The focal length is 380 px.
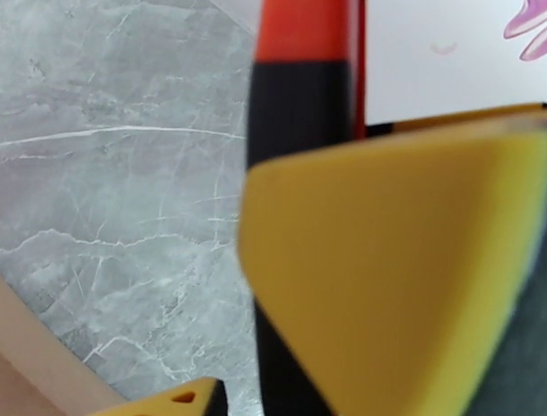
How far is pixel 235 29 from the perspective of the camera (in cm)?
45.6

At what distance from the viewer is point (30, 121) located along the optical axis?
292 millimetres

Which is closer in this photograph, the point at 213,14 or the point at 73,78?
the point at 73,78

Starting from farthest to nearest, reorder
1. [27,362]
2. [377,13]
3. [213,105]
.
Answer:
1. [377,13]
2. [213,105]
3. [27,362]

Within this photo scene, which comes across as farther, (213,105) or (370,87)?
(370,87)

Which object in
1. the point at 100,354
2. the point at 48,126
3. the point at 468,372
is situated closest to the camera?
the point at 468,372

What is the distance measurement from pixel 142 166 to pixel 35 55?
7.16 inches

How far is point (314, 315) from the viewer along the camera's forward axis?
4.0 cm

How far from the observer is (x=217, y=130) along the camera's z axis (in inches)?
15.25

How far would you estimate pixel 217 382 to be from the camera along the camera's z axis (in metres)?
0.084

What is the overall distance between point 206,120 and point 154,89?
0.217 feet

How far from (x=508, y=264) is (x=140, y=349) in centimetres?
30.5

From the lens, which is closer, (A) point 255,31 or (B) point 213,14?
(B) point 213,14

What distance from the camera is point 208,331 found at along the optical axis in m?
0.311

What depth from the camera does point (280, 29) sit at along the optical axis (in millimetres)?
51

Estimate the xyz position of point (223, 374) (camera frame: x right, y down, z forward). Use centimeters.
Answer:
(-4.4, 14.3, 30.3)

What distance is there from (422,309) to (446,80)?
0.494 m

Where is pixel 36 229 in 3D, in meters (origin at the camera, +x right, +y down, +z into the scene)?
(-0.200, 0.019, 0.268)

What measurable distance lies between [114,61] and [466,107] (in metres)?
0.438

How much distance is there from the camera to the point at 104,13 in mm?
369

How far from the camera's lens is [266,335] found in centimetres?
6.4

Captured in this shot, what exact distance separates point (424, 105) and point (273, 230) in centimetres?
49.8

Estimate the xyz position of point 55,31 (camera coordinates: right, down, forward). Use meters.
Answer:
(-0.247, -0.195, 0.330)
